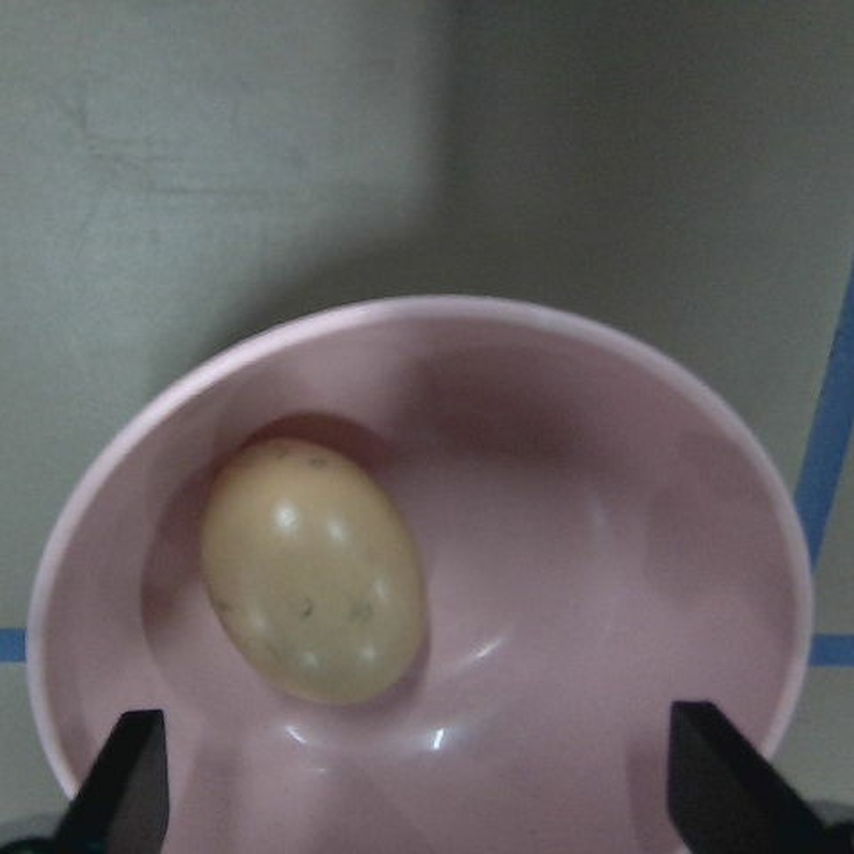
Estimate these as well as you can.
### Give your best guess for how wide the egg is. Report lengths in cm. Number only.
4.1

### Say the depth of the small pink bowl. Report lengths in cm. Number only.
17.6

